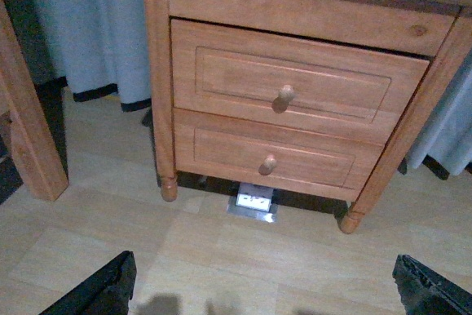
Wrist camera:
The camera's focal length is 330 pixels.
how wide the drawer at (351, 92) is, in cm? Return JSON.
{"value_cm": 13.8}
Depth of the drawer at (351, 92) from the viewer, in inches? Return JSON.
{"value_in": 19.5}
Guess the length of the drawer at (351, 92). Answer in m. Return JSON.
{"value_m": 0.368}
